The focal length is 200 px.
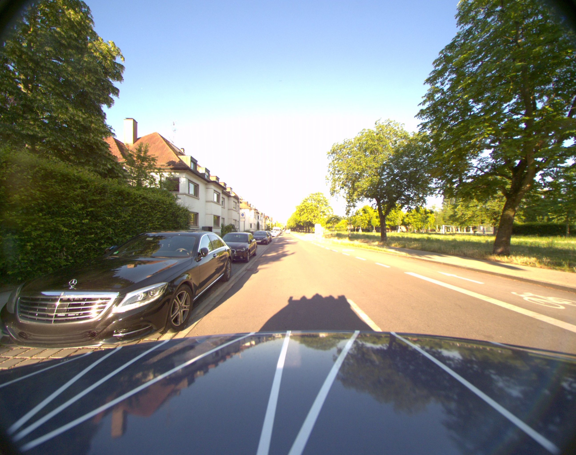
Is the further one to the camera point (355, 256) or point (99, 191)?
point (355, 256)

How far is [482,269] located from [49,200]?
1293 centimetres

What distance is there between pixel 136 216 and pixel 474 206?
4938 cm

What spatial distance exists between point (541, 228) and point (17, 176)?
52.4 m

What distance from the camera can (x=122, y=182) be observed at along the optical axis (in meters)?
8.94

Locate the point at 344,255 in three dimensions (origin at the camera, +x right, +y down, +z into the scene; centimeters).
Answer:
(332, 156, 1213)

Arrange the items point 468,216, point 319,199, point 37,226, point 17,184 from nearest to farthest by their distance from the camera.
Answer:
point 17,184 → point 37,226 → point 468,216 → point 319,199

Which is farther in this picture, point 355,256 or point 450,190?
point 355,256

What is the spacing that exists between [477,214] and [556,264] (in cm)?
3089

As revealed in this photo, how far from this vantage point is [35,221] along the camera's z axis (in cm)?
454

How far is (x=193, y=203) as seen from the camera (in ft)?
65.7

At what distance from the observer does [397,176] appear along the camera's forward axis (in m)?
16.6

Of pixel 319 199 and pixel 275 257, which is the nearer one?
pixel 275 257

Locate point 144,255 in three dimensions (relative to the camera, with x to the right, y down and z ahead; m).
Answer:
(-3.41, 0.59, 4.75)

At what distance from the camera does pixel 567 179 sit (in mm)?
8444

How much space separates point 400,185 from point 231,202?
24121 mm

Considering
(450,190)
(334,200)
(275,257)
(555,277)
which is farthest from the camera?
(334,200)

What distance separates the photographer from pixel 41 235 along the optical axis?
4.84m

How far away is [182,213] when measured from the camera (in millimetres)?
11569

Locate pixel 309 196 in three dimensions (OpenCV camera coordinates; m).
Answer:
(5.84, -9.64, 58.33)

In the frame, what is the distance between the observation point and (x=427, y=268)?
799cm

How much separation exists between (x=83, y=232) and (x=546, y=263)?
1530 cm

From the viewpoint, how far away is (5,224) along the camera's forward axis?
4.18 meters
